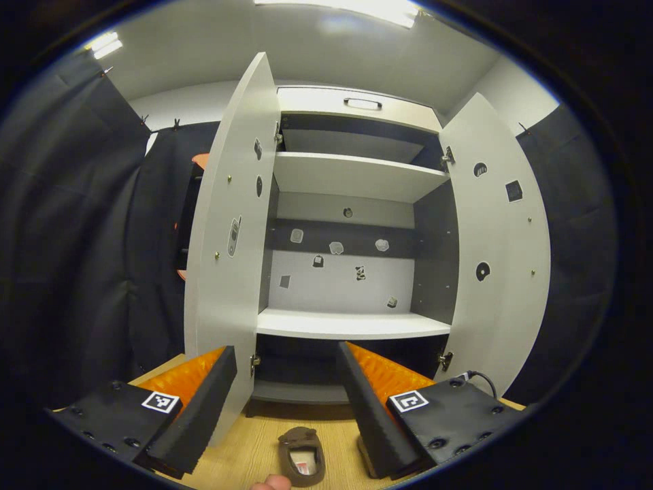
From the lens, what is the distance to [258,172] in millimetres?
358

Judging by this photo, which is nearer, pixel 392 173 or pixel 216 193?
pixel 216 193

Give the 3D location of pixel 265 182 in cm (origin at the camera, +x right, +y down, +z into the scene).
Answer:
(-12.1, -14.8, 41.6)

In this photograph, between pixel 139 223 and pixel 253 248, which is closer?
pixel 253 248

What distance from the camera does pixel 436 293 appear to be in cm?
55.9

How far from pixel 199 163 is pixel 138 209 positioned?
0.43 meters

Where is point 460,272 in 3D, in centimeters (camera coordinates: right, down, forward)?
(33.1, 7.2, 45.5)

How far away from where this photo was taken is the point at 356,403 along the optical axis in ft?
0.29

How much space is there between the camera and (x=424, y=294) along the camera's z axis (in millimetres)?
623

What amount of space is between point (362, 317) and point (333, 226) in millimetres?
341

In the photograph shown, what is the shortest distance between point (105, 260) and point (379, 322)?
1116 mm

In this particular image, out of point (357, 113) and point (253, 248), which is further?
point (357, 113)

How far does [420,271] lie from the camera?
26.51 inches

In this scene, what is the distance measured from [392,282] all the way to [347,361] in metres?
0.64

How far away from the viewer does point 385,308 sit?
2.363 feet

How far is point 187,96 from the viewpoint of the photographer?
3.319ft

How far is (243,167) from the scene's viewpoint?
276 millimetres

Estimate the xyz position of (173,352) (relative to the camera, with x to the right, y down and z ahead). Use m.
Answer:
(-0.839, 0.713, 0.875)

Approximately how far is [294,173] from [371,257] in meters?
0.39

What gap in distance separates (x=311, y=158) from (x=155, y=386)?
56.7cm

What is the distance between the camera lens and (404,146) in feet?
2.27

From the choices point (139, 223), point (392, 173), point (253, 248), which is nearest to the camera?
point (253, 248)

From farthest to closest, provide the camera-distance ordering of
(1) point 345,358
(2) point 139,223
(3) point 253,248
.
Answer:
(2) point 139,223
(3) point 253,248
(1) point 345,358
